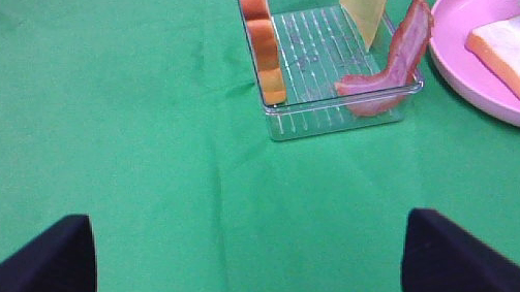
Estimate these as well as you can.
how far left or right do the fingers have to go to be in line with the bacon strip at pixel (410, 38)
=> right by 14.1 centimetres
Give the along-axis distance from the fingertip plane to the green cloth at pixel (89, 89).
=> ~38.2 centimetres
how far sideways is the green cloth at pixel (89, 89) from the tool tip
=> left by 15.1 centimetres
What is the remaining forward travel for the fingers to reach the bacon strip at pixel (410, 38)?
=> ~31.7 centimetres
